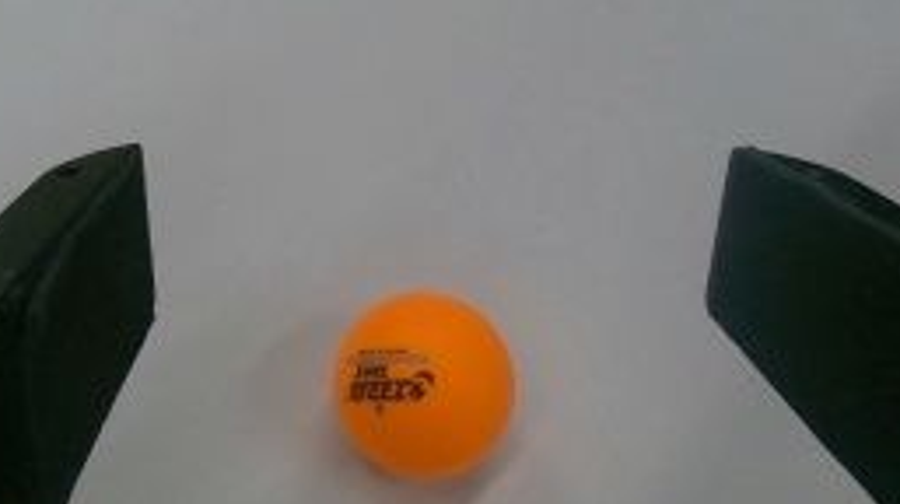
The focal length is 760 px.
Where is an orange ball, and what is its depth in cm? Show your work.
Location: (421, 365)
Opposite edges: (423, 295), (423, 477)
Size in the image = 477 − 295 = 182 px
True size ≈ 3.8 cm
Depth = focal length × true size ÷ size in the image = 760 × 3.8 ÷ 182 = 15.9 cm
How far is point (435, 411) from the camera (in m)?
0.151
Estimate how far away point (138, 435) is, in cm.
17.6
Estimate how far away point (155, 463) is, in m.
0.173
